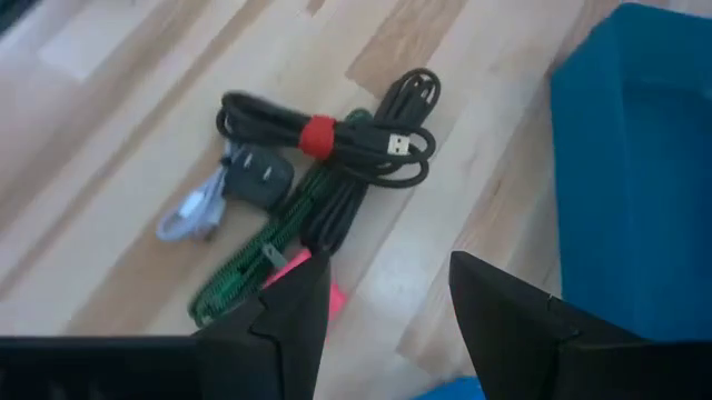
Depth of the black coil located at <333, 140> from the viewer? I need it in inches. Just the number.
8
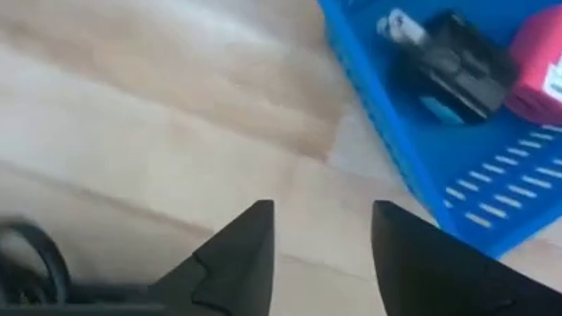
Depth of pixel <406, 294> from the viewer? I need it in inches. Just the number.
3
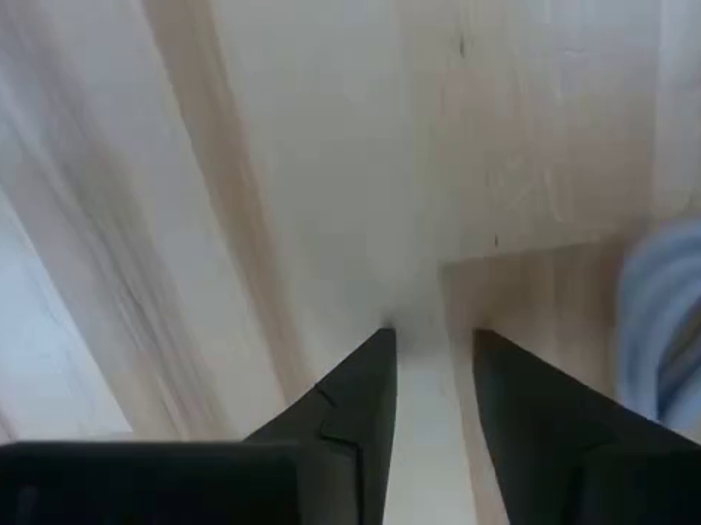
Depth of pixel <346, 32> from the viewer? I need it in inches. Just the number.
3
